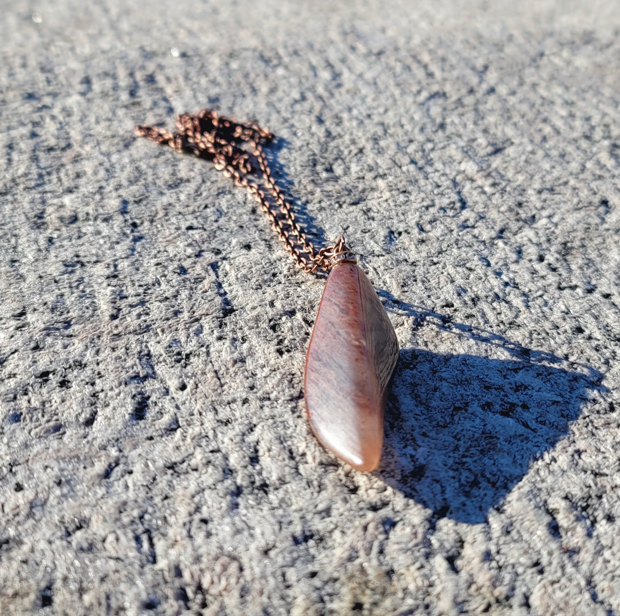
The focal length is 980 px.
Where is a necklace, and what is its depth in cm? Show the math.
Pixel: (342, 308)
Endpoints: (215, 112), (379, 459)
Apparent span = sqrt((379 - 215)^2 + (459 - 112)^2) = 384 px
Real span ≈ 7.5 cm
Depth = focal length * real span / apparent span = 980 * 7.5 / 384 = 19.1 cm
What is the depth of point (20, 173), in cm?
24.3
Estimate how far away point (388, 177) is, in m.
0.247
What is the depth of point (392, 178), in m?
0.246
